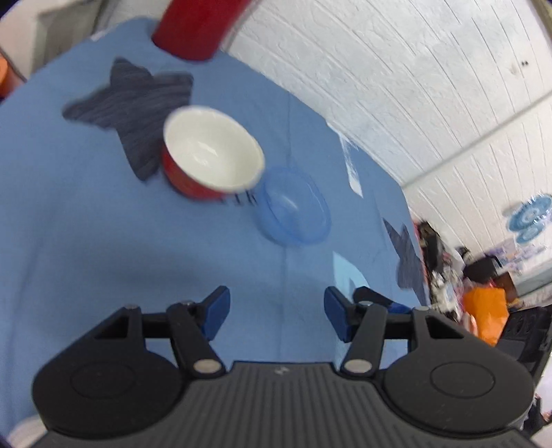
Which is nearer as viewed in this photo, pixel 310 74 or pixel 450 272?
pixel 310 74

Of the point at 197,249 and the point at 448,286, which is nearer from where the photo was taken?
the point at 197,249

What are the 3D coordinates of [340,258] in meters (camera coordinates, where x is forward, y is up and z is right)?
(0.386, -0.045, 0.085)

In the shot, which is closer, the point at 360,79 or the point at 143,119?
the point at 143,119

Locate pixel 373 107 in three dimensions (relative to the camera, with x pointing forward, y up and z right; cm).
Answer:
(56.0, 30.1, 21.9)

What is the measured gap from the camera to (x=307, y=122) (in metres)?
0.519

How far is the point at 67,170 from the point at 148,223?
0.104 metres

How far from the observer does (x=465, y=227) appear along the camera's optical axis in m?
0.957

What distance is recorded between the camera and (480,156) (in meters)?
0.628

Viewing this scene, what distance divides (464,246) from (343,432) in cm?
140.0

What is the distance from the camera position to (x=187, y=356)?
6.2 cm

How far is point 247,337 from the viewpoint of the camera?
0.236 meters

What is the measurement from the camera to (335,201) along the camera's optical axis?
447 mm

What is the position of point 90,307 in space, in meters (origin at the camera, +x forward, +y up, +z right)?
(0.154, -0.062, -0.154)

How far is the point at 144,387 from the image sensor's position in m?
0.046

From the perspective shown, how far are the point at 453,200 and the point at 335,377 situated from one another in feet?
3.276

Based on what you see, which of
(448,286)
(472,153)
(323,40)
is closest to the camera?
(323,40)

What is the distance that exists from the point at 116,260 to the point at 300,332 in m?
0.209

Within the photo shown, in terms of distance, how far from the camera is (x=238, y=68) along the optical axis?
1.477 ft

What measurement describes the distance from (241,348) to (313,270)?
0.149 meters

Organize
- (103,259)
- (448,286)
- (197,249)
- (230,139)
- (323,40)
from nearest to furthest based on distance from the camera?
(103,259), (197,249), (230,139), (323,40), (448,286)

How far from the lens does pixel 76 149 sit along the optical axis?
187mm

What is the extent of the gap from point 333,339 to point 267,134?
327mm
